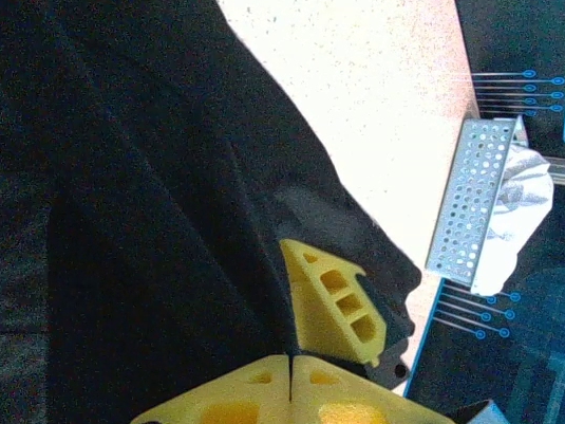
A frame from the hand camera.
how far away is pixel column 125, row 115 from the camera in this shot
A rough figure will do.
21 cm.
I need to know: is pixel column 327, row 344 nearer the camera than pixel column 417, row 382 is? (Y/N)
Y.
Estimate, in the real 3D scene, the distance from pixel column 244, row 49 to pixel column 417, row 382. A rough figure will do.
78 cm.
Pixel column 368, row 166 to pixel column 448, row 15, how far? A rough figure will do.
27 cm.
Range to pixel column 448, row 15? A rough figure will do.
55 cm.
